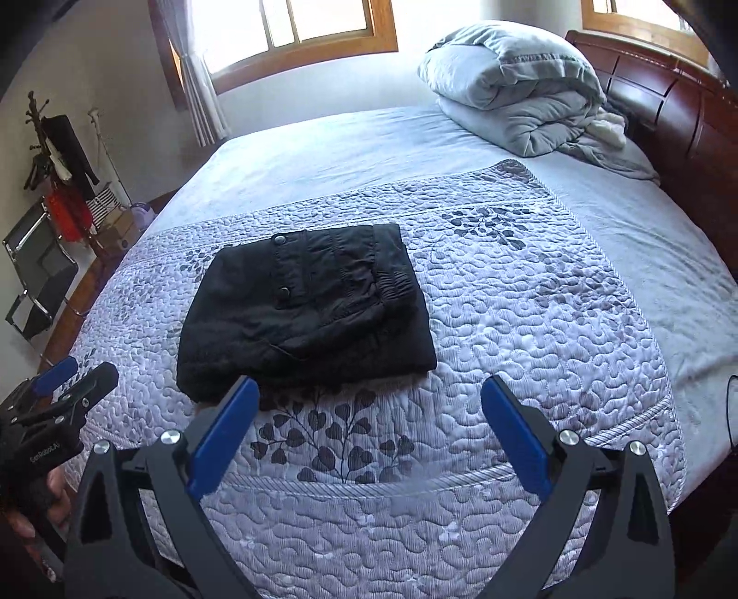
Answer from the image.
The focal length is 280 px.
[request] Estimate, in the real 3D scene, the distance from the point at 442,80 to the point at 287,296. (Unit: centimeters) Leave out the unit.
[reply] 107.0
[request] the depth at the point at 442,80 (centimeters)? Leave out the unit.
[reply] 82.9
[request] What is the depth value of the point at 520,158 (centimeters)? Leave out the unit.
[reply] 68.7
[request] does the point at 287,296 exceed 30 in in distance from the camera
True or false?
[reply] False
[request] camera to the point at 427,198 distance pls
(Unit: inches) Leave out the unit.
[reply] 23.6
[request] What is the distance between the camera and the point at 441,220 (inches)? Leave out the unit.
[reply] 21.1
